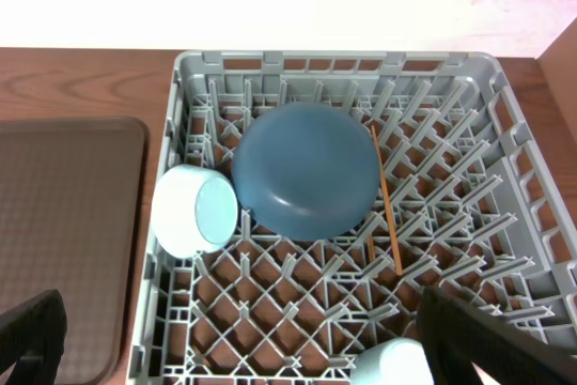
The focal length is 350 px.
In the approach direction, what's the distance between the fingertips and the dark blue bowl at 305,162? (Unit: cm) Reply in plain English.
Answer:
Something like 33.5 cm.
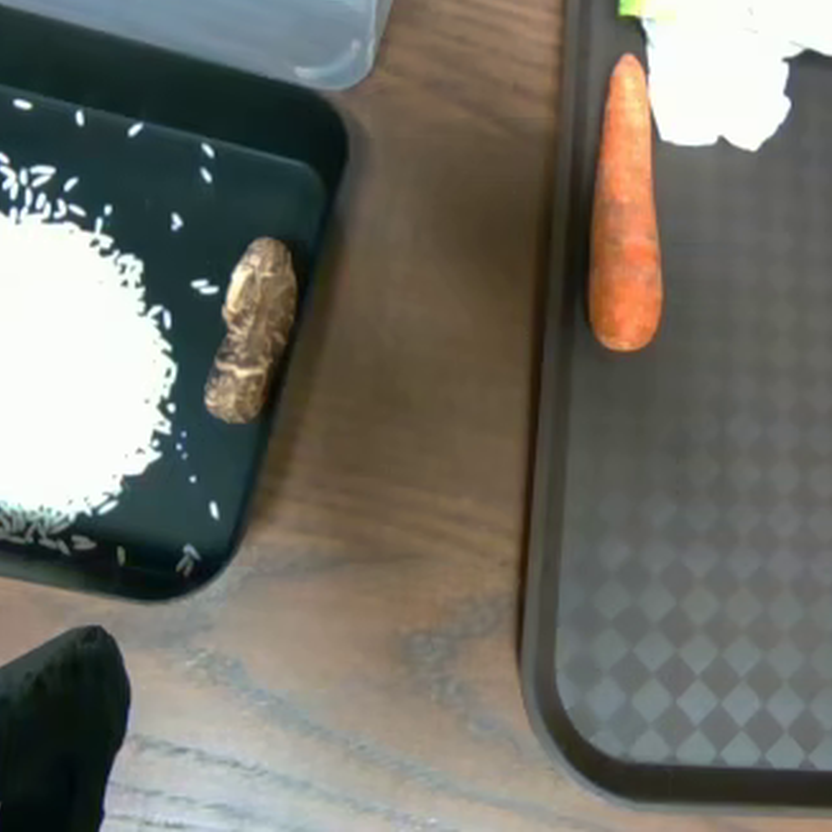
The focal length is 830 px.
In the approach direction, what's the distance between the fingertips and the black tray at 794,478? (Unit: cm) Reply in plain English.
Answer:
Something like 21.5 cm.
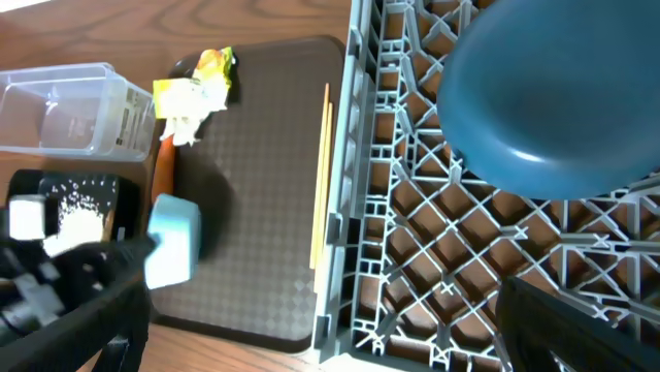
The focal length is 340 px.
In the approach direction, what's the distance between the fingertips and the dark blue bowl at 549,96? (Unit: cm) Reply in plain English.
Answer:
Something like 19.5 cm.
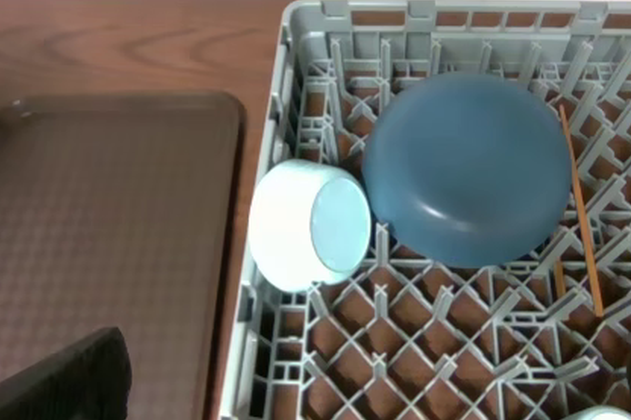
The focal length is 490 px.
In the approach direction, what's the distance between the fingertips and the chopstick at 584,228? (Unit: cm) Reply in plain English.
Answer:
Something like 35.6 cm.
